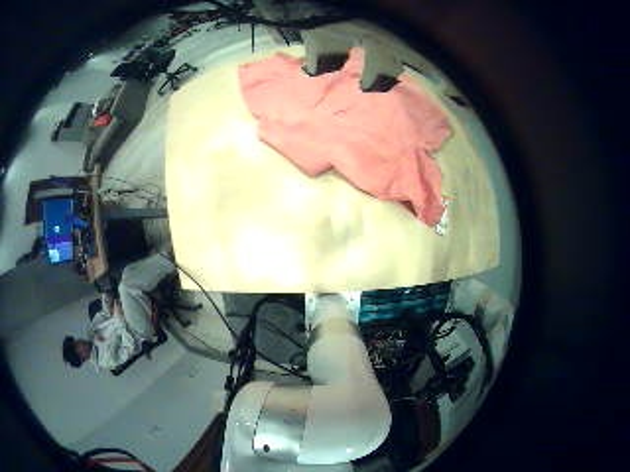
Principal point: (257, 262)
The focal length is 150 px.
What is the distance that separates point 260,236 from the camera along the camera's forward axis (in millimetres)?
316

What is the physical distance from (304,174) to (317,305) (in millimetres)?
276

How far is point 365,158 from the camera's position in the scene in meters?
0.203

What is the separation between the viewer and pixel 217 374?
127.8 centimetres

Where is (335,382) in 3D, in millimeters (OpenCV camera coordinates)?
(82, 128, 115)

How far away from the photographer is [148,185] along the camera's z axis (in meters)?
1.425

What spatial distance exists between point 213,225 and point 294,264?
0.215 meters

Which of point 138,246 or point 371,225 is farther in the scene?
point 138,246

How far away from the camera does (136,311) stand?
0.749m

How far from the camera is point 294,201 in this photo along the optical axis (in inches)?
10.85

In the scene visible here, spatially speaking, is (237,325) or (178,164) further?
(237,325)

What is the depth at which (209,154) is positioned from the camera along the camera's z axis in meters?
0.310

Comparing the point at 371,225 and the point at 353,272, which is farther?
the point at 353,272

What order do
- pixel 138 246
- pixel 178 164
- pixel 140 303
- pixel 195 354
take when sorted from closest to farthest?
1. pixel 178 164
2. pixel 140 303
3. pixel 138 246
4. pixel 195 354

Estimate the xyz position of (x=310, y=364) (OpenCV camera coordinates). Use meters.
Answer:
(0.074, 0.146, 0.174)

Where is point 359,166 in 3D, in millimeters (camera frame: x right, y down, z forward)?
(193, -182, 213)

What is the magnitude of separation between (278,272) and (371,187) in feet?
0.833

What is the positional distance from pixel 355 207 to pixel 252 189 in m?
0.211

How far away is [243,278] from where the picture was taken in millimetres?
354

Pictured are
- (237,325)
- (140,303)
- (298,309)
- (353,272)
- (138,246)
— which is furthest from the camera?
(138,246)

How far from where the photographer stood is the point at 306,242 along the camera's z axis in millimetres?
287

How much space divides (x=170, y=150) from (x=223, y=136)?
0.676 ft

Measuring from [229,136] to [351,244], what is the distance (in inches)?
14.54
